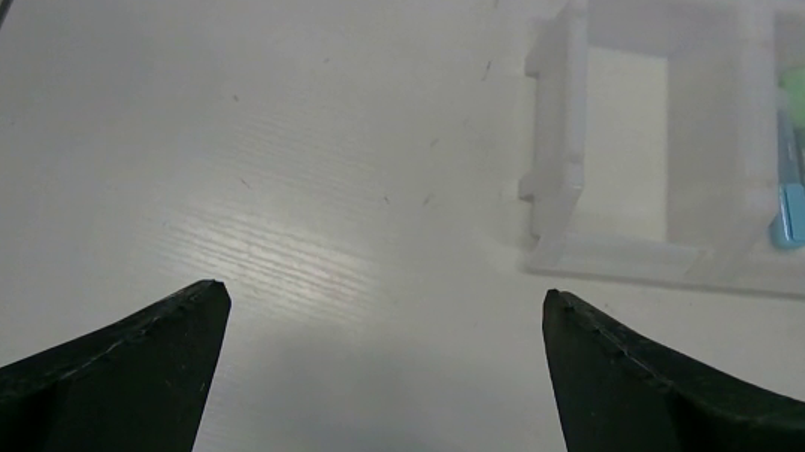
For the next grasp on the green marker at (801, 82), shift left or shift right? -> Right.
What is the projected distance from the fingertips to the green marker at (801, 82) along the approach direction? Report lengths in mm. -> 277 millimetres.
